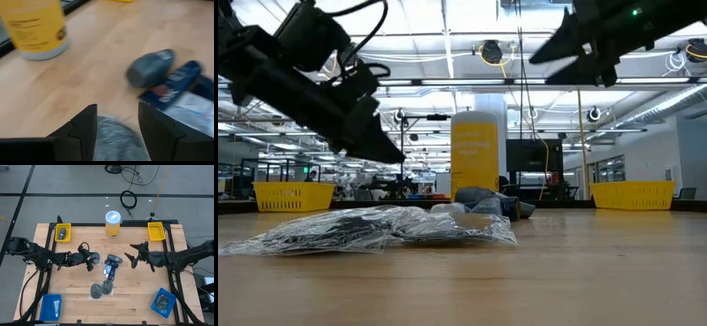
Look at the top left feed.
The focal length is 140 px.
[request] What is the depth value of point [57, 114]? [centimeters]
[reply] Maybe 20.3 centimeters.
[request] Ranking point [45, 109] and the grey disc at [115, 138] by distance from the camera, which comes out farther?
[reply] Point [45, 109] is further away.
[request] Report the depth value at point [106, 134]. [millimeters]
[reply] Around 178 millimeters.
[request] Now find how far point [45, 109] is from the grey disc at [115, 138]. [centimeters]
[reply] roughly 11.1 centimeters
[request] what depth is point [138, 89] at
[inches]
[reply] I'd say 9.0 inches.
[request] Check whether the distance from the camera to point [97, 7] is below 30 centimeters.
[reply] no
